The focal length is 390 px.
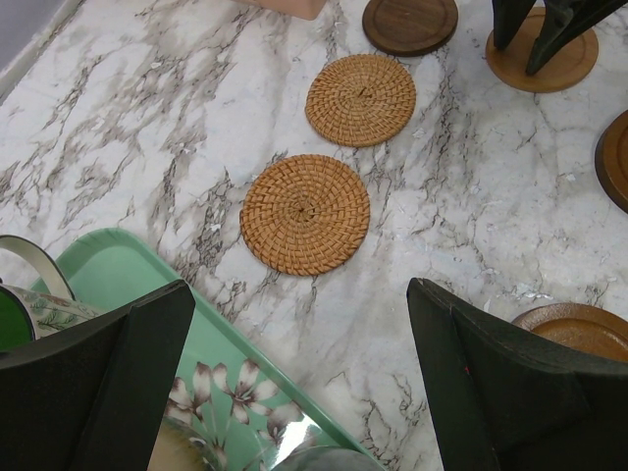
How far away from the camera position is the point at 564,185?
29.8cm

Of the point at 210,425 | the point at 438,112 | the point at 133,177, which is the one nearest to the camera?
the point at 210,425

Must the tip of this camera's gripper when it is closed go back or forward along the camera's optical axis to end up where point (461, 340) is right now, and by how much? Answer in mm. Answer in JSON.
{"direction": "back", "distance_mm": 52}

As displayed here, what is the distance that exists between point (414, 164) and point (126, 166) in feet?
0.876

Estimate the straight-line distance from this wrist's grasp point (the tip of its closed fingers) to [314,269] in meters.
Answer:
0.150

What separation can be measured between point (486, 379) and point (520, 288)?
0.224 metres

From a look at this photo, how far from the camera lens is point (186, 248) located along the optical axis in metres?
0.327

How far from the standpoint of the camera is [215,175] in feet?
1.137

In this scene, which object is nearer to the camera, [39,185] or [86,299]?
[86,299]

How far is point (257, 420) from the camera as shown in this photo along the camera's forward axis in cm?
27.1

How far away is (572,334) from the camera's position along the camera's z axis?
0.256m

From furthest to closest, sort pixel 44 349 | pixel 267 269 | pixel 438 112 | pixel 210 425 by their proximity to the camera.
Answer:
pixel 438 112 → pixel 267 269 → pixel 210 425 → pixel 44 349

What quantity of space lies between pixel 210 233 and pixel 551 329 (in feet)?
0.880

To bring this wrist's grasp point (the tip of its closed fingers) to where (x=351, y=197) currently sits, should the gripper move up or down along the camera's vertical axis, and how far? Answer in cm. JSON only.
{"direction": "up", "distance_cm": 5.3}

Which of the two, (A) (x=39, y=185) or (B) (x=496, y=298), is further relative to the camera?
(A) (x=39, y=185)

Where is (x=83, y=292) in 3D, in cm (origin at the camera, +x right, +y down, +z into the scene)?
(-19.8, 4.4, 32.3)

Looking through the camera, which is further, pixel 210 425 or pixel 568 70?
pixel 568 70

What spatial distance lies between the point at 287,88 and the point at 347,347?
244 millimetres

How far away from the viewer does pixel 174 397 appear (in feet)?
0.929

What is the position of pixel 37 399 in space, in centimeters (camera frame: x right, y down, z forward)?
(-4.9, 2.8, 6.7)

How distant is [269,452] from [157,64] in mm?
384

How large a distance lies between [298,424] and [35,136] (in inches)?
15.16

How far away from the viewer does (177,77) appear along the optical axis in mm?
391

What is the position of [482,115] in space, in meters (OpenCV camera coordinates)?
(0.141, -0.108, 0.328)

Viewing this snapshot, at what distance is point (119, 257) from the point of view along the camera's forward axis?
0.329 m

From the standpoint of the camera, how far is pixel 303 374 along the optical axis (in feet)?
0.921

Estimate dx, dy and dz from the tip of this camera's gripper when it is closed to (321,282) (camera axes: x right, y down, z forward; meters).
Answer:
(0.010, 0.014, 0.152)
